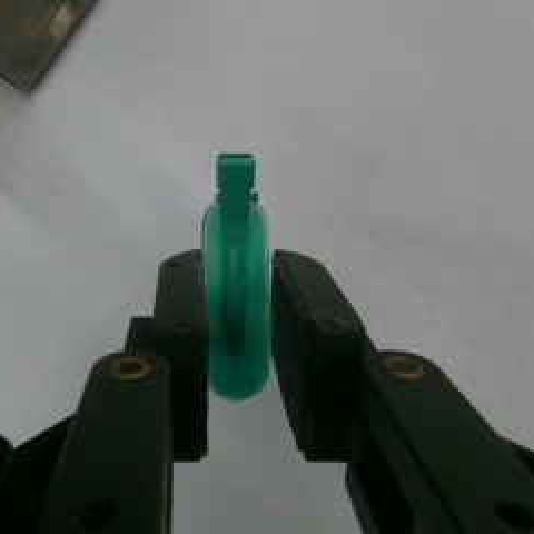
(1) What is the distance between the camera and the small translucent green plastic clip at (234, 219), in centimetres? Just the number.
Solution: 9
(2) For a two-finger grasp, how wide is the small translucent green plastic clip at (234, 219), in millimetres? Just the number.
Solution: 12
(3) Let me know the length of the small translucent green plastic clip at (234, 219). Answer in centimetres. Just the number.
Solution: 5
